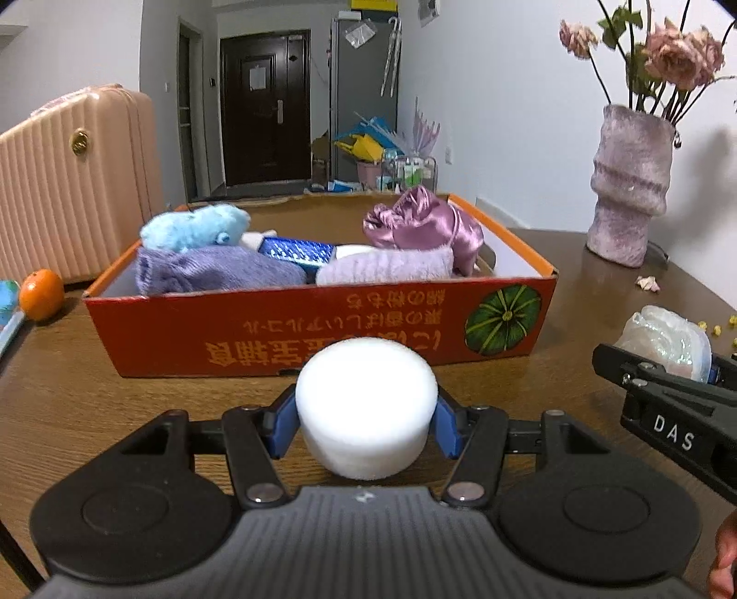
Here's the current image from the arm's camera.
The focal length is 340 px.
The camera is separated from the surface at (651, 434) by 0.10 m.
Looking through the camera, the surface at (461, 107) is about 1.43 m away.
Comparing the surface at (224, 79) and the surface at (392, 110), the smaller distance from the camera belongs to the surface at (392, 110).
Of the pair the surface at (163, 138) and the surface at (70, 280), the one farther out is the surface at (163, 138).
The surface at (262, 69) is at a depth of 3.57 m.
